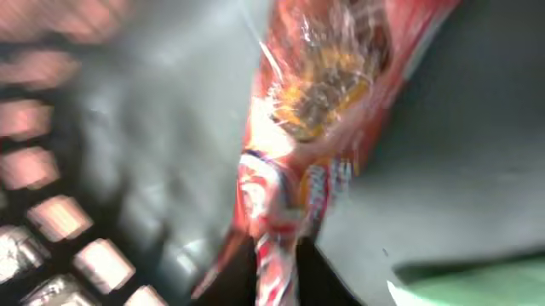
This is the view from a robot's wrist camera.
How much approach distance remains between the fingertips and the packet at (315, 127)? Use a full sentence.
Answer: Ignoring sideways offset, the packet at (315, 127) is ahead of the fingertips along the tool axis by 1.3 centimeters.
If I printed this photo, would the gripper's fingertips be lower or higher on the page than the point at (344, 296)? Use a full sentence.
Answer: In the photo, the gripper's fingertips appear higher than the point at (344, 296).
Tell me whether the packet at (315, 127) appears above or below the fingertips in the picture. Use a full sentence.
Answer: The packet at (315, 127) appears above the fingertips in the picture.
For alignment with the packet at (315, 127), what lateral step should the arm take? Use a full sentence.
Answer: The lateral move that lines the hand up with the packet at (315, 127) is 1.4 centimeters right.
